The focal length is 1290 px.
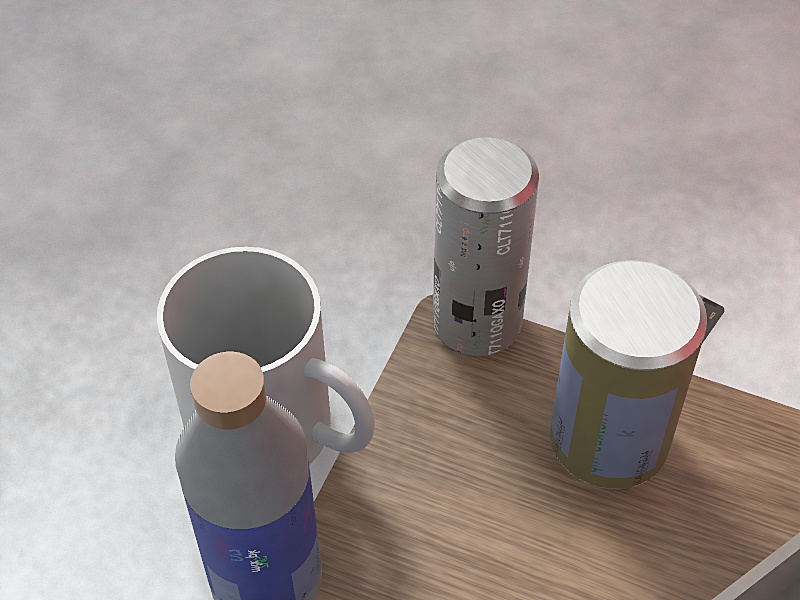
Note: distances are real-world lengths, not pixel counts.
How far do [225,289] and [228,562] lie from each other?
158 mm

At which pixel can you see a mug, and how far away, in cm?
[263,327], 72.1 cm

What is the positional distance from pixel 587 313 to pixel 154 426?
0.260 metres

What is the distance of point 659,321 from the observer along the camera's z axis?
61.9cm

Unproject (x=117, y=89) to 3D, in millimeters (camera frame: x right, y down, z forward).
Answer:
(-196, -146, 896)

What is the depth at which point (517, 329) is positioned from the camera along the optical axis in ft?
2.461

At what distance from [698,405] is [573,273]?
0.115 meters

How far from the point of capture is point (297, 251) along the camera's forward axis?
2.645ft

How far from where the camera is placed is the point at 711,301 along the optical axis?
779 millimetres

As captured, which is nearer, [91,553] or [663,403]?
[663,403]

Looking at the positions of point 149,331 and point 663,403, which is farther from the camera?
point 149,331

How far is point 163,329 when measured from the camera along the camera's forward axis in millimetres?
639

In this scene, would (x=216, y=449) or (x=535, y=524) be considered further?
(x=535, y=524)

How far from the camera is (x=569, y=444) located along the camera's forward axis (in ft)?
2.249

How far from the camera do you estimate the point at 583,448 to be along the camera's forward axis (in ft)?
2.220

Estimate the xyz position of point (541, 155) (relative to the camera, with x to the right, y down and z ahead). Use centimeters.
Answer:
(9.3, -9.5, 85.5)

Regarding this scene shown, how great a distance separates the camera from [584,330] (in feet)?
2.026

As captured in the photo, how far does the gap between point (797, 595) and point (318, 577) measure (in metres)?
0.244
